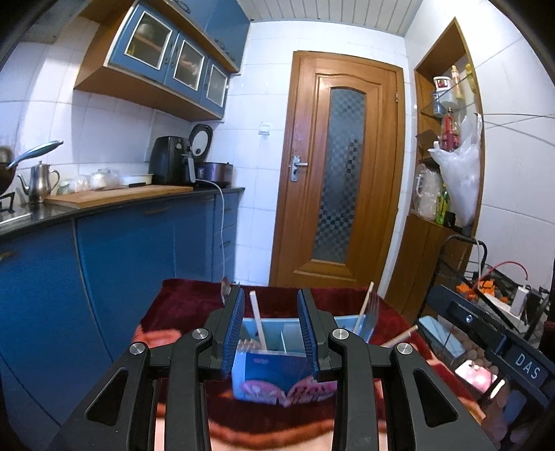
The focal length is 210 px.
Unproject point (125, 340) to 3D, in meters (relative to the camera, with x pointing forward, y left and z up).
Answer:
(0.598, 0.555, -0.390)

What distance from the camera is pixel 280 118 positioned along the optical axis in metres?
1.367

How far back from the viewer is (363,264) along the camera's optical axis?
148.0 centimetres

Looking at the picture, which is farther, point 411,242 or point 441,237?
point 411,242

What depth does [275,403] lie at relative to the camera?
0.225 metres

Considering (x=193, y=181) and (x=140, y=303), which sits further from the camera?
(x=193, y=181)

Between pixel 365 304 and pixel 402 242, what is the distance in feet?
3.965

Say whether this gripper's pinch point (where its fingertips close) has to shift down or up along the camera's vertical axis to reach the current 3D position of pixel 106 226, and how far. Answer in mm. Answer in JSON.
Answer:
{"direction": "up", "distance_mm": 69}

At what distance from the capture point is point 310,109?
4.226ft

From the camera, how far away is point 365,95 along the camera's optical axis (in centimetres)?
117.8

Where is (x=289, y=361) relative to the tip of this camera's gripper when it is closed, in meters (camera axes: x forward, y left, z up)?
(0.068, -0.018, -0.096)

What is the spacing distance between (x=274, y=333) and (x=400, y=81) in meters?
1.804

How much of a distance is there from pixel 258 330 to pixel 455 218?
103.5cm

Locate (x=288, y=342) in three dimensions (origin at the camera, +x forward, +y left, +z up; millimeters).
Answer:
(271, -21, -144)

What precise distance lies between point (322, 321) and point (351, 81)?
5.509 feet

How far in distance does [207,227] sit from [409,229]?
1.229 m

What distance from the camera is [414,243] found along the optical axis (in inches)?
41.63

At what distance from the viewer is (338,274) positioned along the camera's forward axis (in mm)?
1539

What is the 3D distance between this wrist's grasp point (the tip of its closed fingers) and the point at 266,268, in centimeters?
155.6

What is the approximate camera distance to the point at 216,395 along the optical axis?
0.232m

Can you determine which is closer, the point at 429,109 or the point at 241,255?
the point at 429,109

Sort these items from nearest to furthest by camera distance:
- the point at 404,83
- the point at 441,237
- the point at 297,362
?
1. the point at 297,362
2. the point at 441,237
3. the point at 404,83

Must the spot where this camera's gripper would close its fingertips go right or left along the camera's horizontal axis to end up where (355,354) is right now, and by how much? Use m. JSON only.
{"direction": "right", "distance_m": 0.031}

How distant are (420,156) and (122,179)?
5.599 feet

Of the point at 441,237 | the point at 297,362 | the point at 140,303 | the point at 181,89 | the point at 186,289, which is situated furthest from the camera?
the point at 181,89

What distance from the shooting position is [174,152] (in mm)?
1002

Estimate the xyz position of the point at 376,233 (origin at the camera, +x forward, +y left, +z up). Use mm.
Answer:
(1410, -739, 30)
